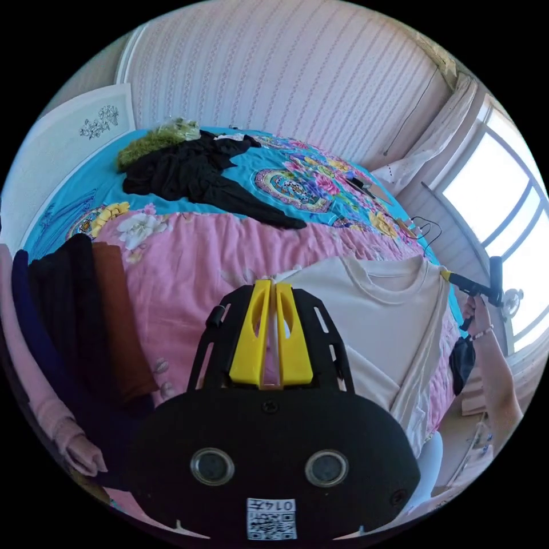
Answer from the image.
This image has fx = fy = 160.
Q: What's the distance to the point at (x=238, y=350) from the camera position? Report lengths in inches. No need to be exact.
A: 3 inches
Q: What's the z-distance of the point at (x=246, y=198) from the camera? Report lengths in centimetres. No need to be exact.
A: 50 centimetres
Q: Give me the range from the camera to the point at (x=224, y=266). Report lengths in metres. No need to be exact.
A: 0.35 metres
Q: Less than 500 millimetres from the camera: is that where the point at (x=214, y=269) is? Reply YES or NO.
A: YES
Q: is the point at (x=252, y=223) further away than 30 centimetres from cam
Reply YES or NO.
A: YES
